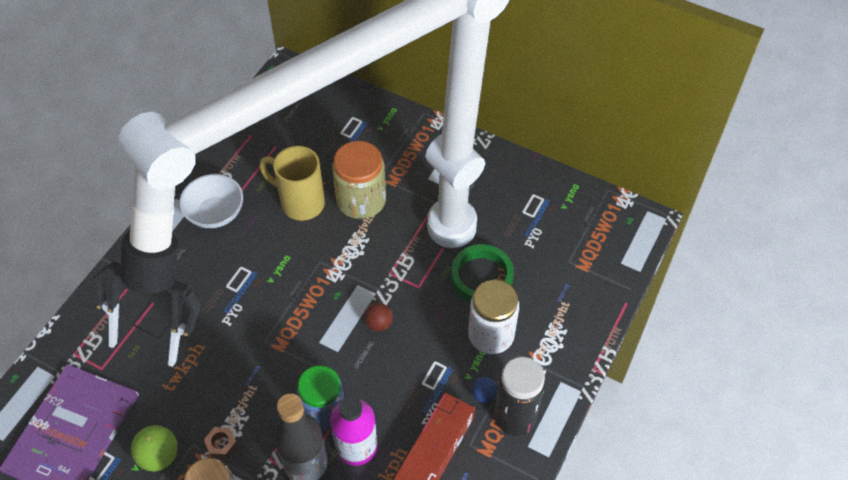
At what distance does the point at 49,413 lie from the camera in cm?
143.3

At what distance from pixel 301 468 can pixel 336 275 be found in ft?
1.188

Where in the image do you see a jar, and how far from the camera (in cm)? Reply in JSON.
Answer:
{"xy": [320, 393], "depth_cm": 135.9}

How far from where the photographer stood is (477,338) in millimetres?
1469

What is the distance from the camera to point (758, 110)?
2.595m

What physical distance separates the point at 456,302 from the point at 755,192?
1.202 metres

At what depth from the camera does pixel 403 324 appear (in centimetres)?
152.4

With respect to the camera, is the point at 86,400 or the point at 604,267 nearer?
the point at 86,400

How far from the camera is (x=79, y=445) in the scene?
1408 mm

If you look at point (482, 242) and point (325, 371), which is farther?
point (482, 242)

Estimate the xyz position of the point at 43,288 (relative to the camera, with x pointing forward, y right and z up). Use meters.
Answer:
(2.303, -0.870, -0.111)

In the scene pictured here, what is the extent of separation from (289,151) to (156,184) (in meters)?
0.486

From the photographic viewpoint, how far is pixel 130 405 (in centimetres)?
144.5

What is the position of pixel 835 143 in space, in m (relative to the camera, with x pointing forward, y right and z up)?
(2.537, 1.037, 0.243)

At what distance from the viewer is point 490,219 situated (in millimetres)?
1629

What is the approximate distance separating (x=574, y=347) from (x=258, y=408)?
0.474 meters

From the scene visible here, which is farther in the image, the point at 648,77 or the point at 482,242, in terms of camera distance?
the point at 482,242

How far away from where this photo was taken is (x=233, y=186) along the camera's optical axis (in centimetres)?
163.3
